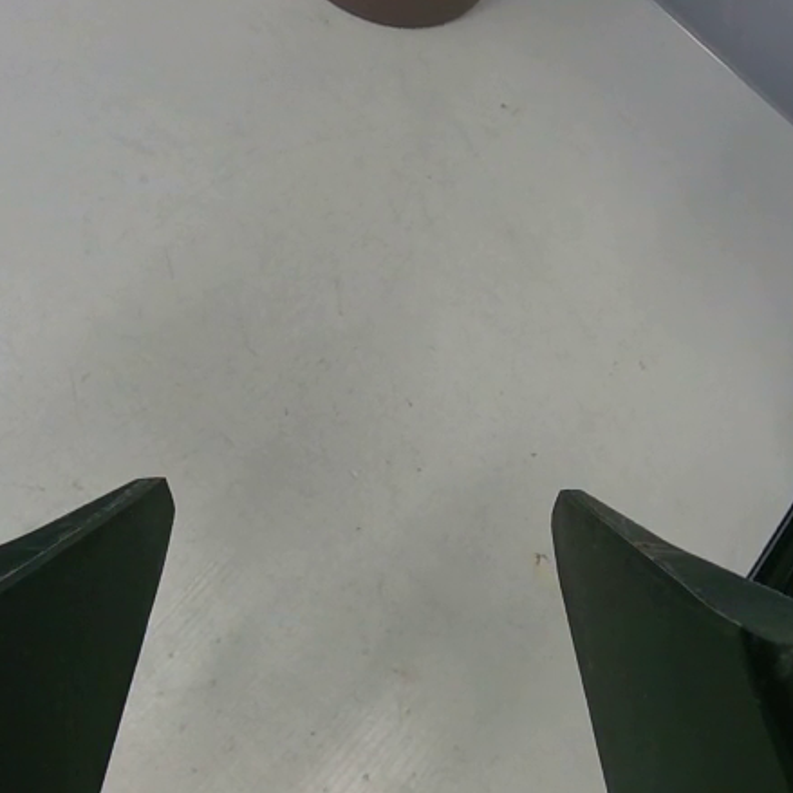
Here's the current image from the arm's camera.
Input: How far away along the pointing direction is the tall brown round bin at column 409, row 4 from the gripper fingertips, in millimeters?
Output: 437 millimeters
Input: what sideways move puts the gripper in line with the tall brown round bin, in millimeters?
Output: Right: 16 millimeters
